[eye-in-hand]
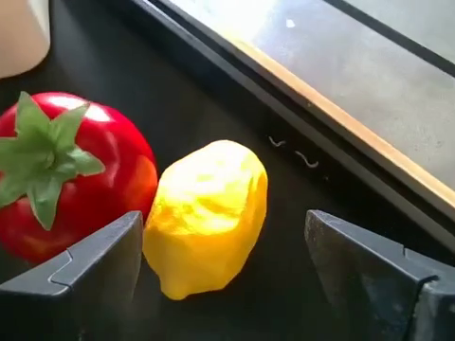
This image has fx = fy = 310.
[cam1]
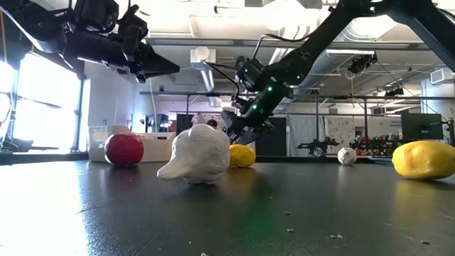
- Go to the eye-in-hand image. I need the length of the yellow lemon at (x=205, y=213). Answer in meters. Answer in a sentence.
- The estimate for the length of the yellow lemon at (x=205, y=213) is 0.071 m.
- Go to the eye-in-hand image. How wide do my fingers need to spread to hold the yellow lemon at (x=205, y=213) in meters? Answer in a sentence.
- The span of the yellow lemon at (x=205, y=213) from edge to edge is 0.045 m.
